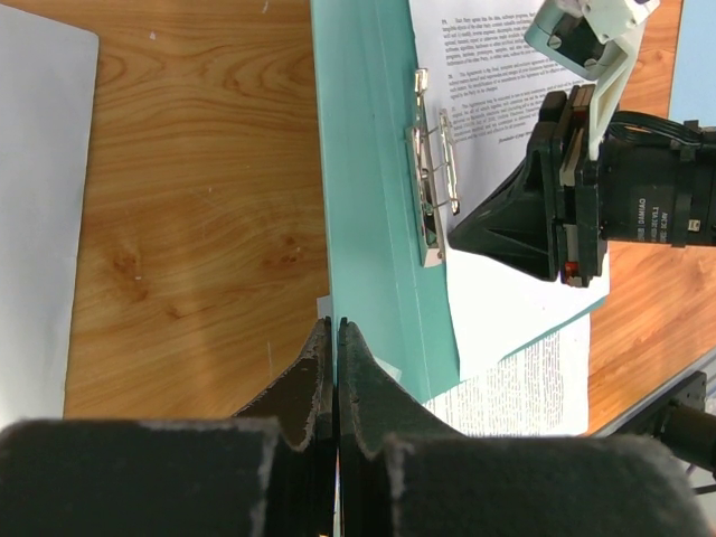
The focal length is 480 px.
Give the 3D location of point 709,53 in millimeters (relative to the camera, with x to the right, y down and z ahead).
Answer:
(383, -235, 537)

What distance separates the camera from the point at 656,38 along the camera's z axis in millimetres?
473

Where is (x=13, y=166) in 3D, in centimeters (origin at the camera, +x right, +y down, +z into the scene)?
(-15.2, -4.5, 20.7)

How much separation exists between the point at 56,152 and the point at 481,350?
1.050 feet

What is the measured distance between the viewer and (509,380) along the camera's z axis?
42.1 cm

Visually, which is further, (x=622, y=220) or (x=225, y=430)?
(x=622, y=220)

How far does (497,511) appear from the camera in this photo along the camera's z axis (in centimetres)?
3.1

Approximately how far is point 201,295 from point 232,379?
54 mm

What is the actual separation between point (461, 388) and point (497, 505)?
1.229ft

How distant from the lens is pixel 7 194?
8.14 inches

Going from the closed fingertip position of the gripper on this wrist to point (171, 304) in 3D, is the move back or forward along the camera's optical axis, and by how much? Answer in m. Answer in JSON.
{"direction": "forward", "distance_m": 0.105}

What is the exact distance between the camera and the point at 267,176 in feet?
0.900

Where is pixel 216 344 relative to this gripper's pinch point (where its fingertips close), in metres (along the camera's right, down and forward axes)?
(-0.074, 0.024, 0.122)

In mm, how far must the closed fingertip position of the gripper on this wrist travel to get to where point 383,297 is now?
175

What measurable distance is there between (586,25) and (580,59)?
14 mm

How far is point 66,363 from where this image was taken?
229 mm

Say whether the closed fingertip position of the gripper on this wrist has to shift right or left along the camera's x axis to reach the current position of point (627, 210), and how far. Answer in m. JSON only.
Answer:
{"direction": "right", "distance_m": 0.143}

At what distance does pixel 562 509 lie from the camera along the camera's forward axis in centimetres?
3.1

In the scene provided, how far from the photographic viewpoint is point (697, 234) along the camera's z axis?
0.240 m

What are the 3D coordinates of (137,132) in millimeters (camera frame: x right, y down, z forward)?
(-109, -67, 233)

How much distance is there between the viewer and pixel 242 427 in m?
0.034

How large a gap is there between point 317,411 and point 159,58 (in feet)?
0.719

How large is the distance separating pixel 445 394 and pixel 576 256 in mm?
157

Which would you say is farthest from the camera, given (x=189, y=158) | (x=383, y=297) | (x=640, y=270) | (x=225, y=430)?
(x=640, y=270)

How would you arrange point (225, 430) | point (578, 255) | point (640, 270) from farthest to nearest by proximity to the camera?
1. point (640, 270)
2. point (578, 255)
3. point (225, 430)

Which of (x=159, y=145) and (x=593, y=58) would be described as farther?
(x=159, y=145)
